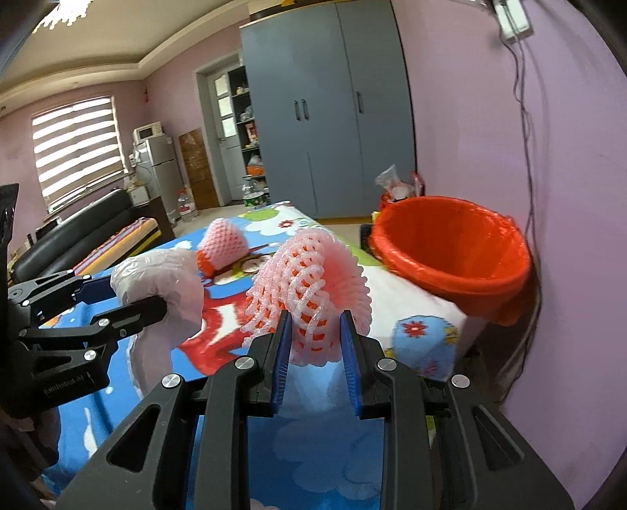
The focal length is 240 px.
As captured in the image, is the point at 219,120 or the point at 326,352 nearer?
the point at 326,352

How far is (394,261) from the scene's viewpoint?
297 mm

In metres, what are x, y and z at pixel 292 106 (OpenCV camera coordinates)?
(-0.179, -1.149, 1.560)

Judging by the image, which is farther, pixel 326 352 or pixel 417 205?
pixel 417 205

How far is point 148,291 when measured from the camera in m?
0.125

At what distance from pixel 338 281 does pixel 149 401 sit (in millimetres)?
117

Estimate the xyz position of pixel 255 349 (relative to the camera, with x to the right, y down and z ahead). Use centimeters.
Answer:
(-2.4, 3.6, 8.8)

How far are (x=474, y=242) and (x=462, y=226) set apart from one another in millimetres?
41

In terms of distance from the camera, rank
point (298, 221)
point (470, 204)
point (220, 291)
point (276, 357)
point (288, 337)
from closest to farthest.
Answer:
1. point (276, 357)
2. point (288, 337)
3. point (220, 291)
4. point (470, 204)
5. point (298, 221)

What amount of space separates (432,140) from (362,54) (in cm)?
93.9

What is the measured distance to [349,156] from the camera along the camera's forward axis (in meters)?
1.686

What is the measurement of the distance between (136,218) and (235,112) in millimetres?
1620

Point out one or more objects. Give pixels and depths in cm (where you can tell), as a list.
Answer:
- black sofa (75,239)
- red liner (451,255): 44.7 cm
- purple wall (568,196)

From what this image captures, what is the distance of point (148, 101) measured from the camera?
2.573m

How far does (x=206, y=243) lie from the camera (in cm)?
37.0

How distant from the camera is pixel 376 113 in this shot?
57.61 inches

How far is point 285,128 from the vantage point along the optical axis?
65.75 inches

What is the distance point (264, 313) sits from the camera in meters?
0.135
